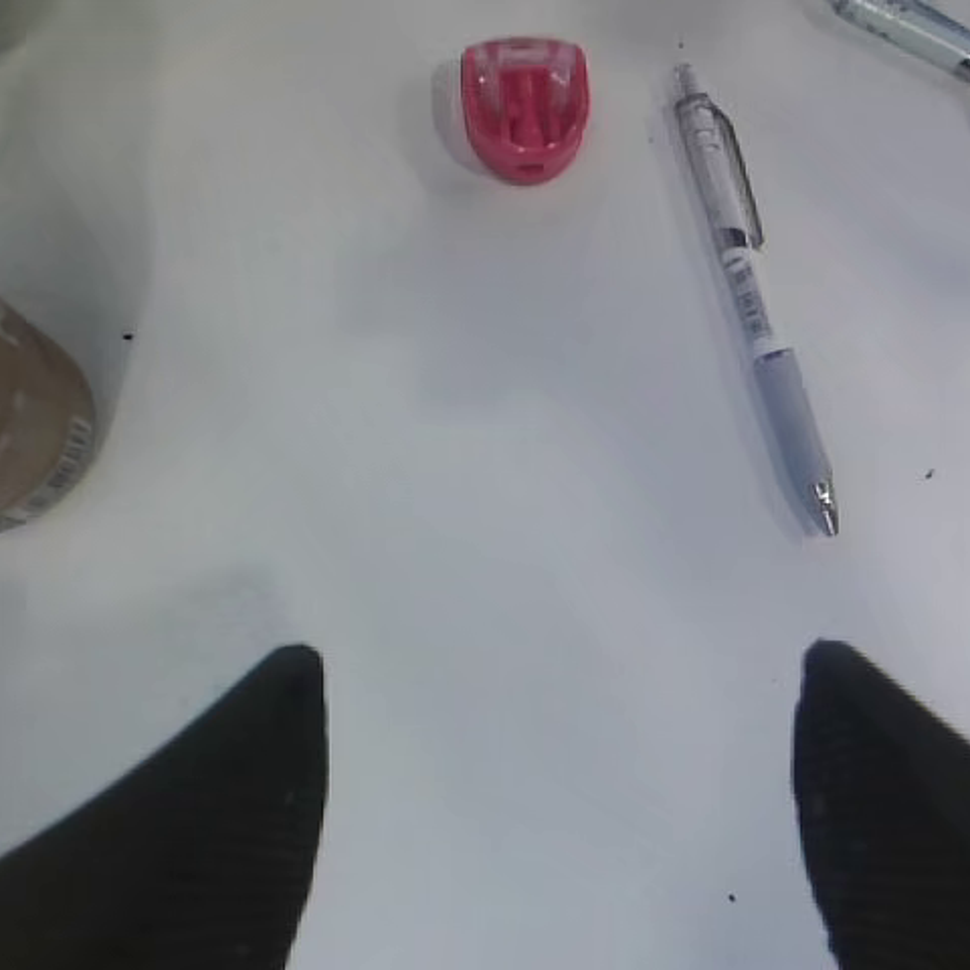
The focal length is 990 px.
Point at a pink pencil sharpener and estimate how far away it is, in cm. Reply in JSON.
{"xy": [524, 81], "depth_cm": 28.9}
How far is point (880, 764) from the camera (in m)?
0.093
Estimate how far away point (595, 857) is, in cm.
27.0
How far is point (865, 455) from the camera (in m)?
0.297
